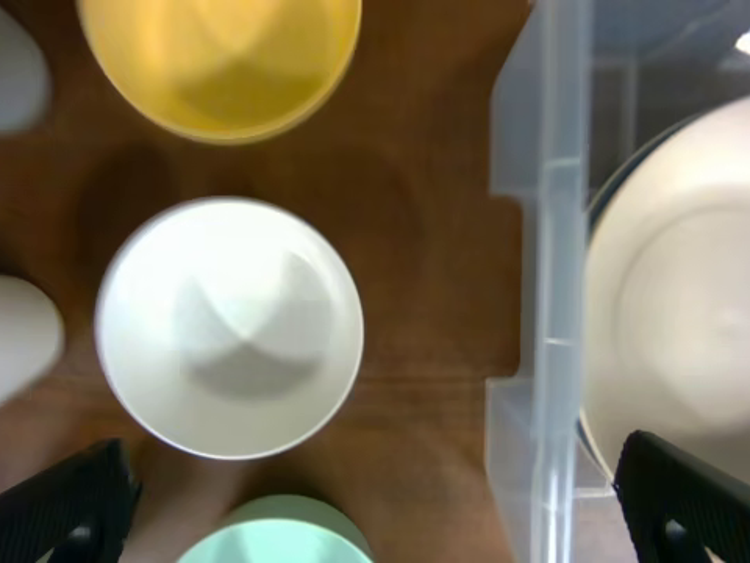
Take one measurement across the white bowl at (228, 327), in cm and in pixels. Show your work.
Physical size: about 11.9 cm
Opposite edges: (229, 199), (229, 459)
Size in pixels = 459 - 199 = 260 px
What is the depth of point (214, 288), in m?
0.274
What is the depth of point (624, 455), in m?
0.095
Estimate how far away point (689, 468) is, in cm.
7.6
